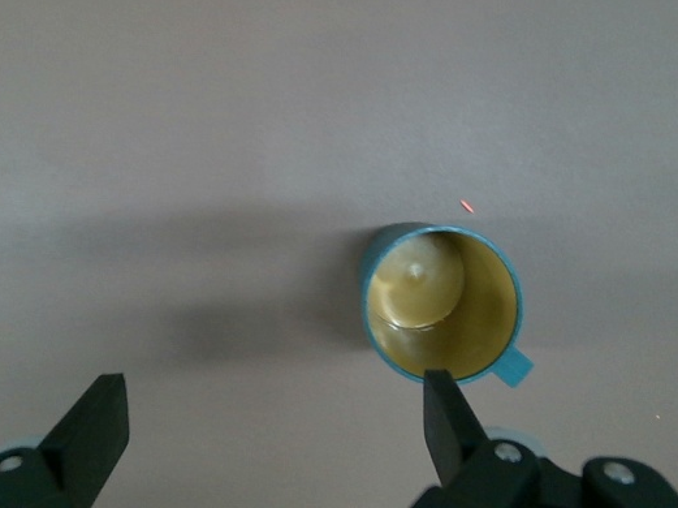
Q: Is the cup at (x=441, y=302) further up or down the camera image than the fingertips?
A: Up.
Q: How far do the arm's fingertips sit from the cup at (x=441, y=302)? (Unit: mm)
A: Around 216 millimetres.
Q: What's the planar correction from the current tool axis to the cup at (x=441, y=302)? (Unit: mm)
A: Right: 106 millimetres / down: 36 millimetres.
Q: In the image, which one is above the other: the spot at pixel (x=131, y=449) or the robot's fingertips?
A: The robot's fingertips.
